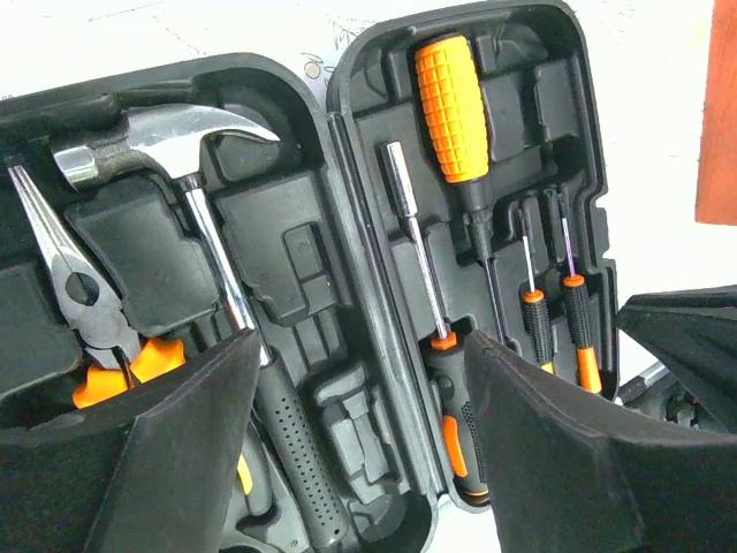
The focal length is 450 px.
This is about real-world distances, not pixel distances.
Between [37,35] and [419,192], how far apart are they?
155 millimetres

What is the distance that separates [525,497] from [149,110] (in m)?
0.160

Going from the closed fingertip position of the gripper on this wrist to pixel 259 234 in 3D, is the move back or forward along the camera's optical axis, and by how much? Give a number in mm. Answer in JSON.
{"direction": "forward", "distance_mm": 23}

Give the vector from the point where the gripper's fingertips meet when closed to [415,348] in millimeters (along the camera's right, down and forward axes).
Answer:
(24, 13, 64)

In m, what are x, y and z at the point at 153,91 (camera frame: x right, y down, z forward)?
(-0.071, -0.063, 0.145)

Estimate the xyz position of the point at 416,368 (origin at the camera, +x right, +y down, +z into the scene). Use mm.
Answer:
(21, 41, 215)

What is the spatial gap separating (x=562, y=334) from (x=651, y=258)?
131mm

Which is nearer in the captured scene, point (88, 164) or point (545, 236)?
point (88, 164)

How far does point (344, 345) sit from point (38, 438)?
0.162m

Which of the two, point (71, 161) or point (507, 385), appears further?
point (71, 161)

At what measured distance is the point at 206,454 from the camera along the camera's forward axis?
9.9cm

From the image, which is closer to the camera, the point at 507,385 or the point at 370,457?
the point at 507,385

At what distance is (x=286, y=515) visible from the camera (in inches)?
8.15

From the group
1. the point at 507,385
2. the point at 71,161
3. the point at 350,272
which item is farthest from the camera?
the point at 350,272

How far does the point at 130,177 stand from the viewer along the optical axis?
6.09 inches

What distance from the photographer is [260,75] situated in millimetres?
157

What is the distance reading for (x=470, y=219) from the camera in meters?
0.218

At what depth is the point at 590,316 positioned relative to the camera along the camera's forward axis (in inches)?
10.71

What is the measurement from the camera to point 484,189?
216 mm

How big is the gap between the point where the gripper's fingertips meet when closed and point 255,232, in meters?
0.060

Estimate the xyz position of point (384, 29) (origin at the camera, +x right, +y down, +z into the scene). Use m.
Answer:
(0.005, -0.100, 0.175)

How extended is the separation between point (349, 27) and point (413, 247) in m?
0.104

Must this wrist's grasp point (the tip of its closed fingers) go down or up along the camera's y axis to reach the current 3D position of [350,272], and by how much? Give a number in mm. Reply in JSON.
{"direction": "up", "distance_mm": 23}

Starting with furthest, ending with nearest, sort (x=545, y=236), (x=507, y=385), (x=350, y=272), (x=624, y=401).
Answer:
1. (x=624, y=401)
2. (x=545, y=236)
3. (x=350, y=272)
4. (x=507, y=385)

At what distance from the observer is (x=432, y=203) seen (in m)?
0.214

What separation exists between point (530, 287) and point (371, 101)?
130 mm

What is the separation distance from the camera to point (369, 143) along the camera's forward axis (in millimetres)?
196
